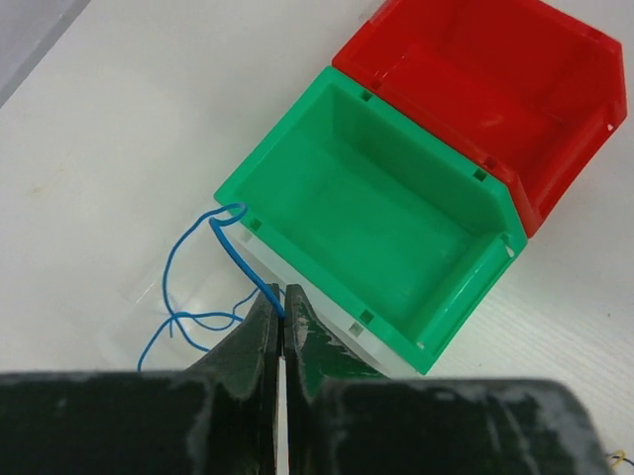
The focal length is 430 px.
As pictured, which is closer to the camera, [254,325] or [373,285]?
[254,325]

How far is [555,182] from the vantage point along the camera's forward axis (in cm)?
30.0

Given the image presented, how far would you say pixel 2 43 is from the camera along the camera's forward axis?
0.376m

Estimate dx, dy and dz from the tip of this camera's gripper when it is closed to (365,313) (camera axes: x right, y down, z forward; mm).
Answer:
(40, 26, 106)

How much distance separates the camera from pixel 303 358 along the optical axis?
83 millimetres

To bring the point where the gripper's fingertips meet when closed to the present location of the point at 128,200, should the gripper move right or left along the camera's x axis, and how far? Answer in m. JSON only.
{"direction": "left", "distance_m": 0.152}

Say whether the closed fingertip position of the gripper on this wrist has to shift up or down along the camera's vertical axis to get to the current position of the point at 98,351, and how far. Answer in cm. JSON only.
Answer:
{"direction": "down", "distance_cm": 7.4}

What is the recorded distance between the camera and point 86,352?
0.336m

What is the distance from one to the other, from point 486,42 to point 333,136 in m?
0.135

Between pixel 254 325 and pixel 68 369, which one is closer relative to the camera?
pixel 254 325

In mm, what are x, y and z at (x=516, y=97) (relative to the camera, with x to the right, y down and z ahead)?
(160, -113, 355)

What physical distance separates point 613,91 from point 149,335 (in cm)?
38.3

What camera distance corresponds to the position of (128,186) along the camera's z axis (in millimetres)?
363

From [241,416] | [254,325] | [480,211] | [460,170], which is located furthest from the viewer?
[480,211]

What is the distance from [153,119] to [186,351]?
0.677 feet

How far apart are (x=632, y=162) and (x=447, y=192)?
0.162 meters

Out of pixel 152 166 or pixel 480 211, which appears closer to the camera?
pixel 480 211

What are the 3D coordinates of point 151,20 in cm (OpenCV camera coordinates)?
(-15.8, -20.7, 39.4)

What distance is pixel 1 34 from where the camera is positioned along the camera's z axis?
0.371 meters

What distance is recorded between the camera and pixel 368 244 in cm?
34.0

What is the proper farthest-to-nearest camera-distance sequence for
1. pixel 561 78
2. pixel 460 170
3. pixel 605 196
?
pixel 605 196
pixel 561 78
pixel 460 170

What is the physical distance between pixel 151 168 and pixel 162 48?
4.63 inches

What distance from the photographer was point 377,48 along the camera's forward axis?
31.5 cm

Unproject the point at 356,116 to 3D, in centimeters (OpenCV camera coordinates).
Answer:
(2.7, -8.5, 30.2)

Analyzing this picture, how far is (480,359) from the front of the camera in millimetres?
322

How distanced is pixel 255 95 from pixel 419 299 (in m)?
0.221

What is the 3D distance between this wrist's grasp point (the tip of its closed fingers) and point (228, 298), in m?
0.198
